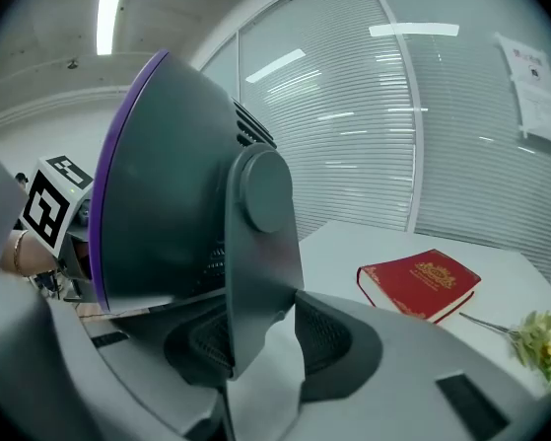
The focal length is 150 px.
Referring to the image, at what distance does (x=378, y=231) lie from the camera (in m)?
0.580

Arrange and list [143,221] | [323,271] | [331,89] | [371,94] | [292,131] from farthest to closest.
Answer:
[292,131], [331,89], [371,94], [323,271], [143,221]

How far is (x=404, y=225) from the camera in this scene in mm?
565

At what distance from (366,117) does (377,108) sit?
6.9 cm

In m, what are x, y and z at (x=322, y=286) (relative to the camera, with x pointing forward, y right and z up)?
(0.330, 0.113, -0.157)

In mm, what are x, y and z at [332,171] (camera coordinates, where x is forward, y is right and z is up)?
(728, 299, 256)

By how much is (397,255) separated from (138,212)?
58.5 centimetres

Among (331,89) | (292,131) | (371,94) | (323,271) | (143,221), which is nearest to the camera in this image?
(143,221)

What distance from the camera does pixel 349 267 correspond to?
0.385 metres

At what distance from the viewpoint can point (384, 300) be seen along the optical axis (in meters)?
0.221

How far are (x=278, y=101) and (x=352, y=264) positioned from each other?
996 millimetres

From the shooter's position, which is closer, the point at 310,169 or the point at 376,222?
the point at 376,222

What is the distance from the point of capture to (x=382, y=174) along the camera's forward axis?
1.894 ft

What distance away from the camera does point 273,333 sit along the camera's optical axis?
0.224 meters

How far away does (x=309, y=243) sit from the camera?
21.72 inches

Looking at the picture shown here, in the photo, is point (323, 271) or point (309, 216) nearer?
point (323, 271)

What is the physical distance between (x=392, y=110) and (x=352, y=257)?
648 millimetres

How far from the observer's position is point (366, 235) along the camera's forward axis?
55.9cm

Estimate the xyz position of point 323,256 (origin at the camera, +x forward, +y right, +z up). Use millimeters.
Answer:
(459, 155, -114)

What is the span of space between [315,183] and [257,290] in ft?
2.647

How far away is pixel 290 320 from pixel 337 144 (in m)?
0.764

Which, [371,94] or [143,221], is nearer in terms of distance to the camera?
[143,221]

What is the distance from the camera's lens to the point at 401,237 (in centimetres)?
50.4
